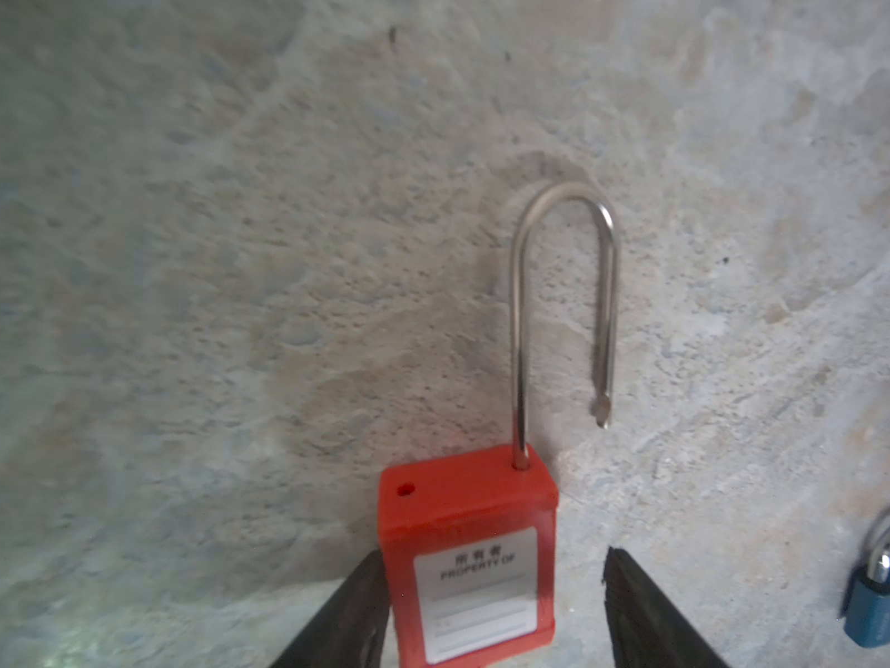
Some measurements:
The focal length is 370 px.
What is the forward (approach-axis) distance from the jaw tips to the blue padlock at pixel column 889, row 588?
About 1.6in.
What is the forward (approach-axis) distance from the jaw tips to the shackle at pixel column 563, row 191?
About 1.0in.
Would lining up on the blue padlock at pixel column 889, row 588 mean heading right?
Yes.
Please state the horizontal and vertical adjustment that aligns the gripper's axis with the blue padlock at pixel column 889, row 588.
Right by 6.9in / down by 2.8in.
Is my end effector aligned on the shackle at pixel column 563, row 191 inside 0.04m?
No.
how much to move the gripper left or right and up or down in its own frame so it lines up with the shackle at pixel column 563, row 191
Right by 0.6in / up by 3.2in.
